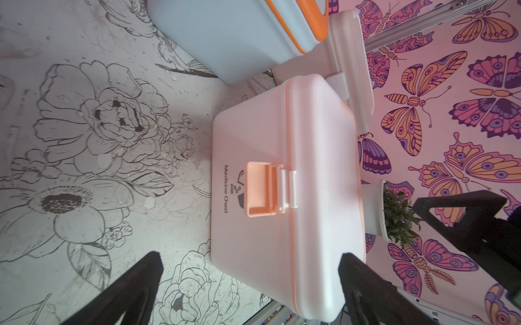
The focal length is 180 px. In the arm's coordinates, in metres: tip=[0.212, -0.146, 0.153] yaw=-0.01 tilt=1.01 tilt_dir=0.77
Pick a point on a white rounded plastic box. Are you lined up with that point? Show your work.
White rounded plastic box: at (288, 207)
Going straight down, the gripper lands at: (147, 228)
Error right in the picture ≈ 0.073 m
Error up in the picture ≈ 0.022 m
Picture right, in the arm's axes = (cos(yaw), sin(yaw)) = (cos(-0.01), sin(-0.01)) = (1.000, -0.010)
Picture up, in the arm's axes = (-sin(yaw), cos(yaw)) = (0.010, 1.000)
Move = error right × picture right + error up × picture up = 0.073 × (1.000, -0.010) + 0.022 × (0.010, 1.000) = (0.073, 0.021) m
Goal = tip + move = (0.212, -0.146) + (0.073, 0.021) = (0.285, -0.125) m
Distance to move = √(0.073² + 0.021²) = 0.076 m
Lined up (within 0.02 m)? 0.076 ≥ 0.02, so no
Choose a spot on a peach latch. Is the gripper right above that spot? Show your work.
Peach latch: at (270, 187)
Going straight down, the gripper lands at: (147, 228)
Error right in the picture ≈ 0.063 m
Error up in the picture ≈ 0.038 m
Picture right, in the arm's axes = (cos(yaw), sin(yaw)) = (cos(-0.01), sin(-0.01)) = (1.000, -0.010)
Picture up, in the arm's axes = (-sin(yaw), cos(yaw)) = (0.010, 1.000)
Move = error right × picture right + error up × picture up = 0.063 × (1.000, -0.010) + 0.038 × (0.010, 1.000) = (0.063, 0.037) m
Goal = tip + move = (0.212, -0.146) + (0.063, 0.037) = (0.275, -0.109) m
Distance to move = √(0.063² + 0.037²) = 0.073 m
Lined up (within 0.02 m)? 0.073 ≥ 0.02, so no
